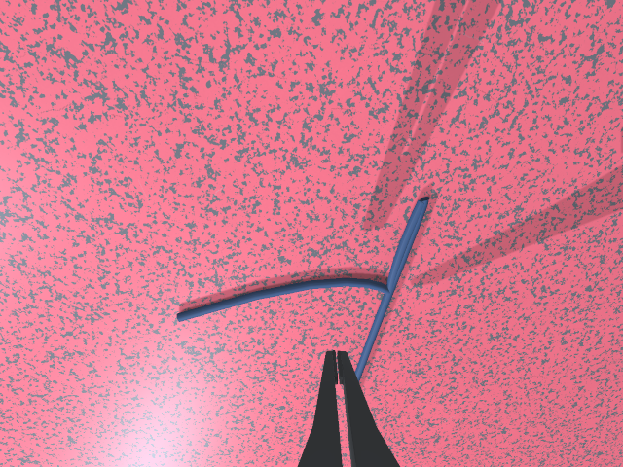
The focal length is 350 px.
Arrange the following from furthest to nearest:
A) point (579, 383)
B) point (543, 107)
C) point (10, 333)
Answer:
point (579, 383) > point (10, 333) > point (543, 107)

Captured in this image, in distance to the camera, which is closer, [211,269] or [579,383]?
[211,269]

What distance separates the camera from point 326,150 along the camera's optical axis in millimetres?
150

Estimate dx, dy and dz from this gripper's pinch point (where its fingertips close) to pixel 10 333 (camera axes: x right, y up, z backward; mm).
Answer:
(-160, 5, -15)

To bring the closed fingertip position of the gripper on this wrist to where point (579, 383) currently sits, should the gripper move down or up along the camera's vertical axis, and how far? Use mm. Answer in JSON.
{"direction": "down", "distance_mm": 45}

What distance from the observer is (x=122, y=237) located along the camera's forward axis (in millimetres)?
157

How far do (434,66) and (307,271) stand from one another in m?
0.106

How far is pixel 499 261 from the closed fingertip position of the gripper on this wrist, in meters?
0.099

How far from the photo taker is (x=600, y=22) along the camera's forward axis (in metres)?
0.139

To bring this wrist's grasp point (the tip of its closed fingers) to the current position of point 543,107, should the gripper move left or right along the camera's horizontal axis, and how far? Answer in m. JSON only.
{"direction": "right", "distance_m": 0.089}

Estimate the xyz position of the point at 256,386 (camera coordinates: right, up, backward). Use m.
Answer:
(-0.032, -0.089, -0.204)

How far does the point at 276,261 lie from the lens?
170mm

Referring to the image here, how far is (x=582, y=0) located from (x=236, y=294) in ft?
0.625

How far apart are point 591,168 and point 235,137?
0.165 m

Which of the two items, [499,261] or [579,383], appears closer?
[499,261]

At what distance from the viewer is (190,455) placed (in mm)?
224

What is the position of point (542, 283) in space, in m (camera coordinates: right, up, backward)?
(0.127, -0.027, -0.192)

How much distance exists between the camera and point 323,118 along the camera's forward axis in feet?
0.472

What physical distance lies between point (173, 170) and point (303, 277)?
0.255 feet

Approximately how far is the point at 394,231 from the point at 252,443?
16.6 centimetres

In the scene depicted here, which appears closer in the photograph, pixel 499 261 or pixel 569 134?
pixel 569 134

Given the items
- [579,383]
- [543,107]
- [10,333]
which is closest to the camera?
[543,107]

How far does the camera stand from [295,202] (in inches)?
6.23

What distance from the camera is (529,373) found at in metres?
0.222

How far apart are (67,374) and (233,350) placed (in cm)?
8.8

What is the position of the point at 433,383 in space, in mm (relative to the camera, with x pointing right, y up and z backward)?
(76, -93, -217)

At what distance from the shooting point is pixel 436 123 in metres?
0.149
